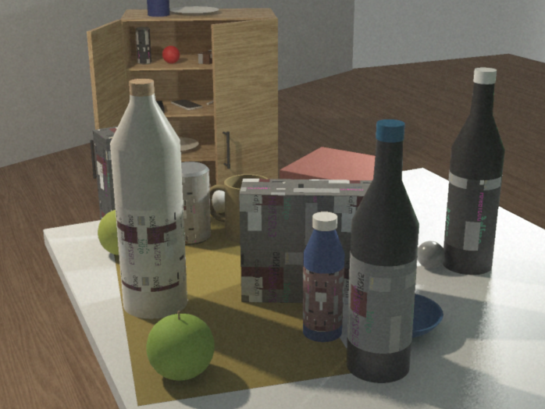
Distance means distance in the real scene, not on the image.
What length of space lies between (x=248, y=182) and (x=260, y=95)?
1881 mm

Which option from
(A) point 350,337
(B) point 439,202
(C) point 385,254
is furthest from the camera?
(B) point 439,202

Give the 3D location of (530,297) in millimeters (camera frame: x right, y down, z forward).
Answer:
(364, 132, 1101)

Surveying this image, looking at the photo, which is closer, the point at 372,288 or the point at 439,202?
the point at 372,288

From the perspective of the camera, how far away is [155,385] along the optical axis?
90.7cm

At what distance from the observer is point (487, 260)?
45.92 inches

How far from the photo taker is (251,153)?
9.758ft

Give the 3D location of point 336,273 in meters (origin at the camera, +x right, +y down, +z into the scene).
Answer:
(0.079, 0.085, 0.963)

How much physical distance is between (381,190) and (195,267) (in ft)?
1.43

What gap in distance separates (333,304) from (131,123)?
33.5 cm

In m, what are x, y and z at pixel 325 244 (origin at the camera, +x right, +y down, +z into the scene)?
(0.065, 0.049, 0.952)

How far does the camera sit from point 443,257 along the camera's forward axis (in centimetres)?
117.2

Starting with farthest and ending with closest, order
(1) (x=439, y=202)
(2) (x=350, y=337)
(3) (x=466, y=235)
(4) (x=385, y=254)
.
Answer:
(1) (x=439, y=202) → (3) (x=466, y=235) → (2) (x=350, y=337) → (4) (x=385, y=254)

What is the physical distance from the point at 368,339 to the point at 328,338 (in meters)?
0.11

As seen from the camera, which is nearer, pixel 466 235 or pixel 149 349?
pixel 149 349

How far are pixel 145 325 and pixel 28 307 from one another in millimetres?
1811

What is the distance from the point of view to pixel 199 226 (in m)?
1.26

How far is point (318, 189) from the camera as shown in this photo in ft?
3.45

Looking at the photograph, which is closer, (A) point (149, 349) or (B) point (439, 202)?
(A) point (149, 349)

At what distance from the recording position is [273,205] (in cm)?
103.8

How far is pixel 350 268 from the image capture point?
2.921 ft

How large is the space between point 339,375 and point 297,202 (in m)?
0.24

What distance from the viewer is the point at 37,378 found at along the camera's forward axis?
7.563 ft
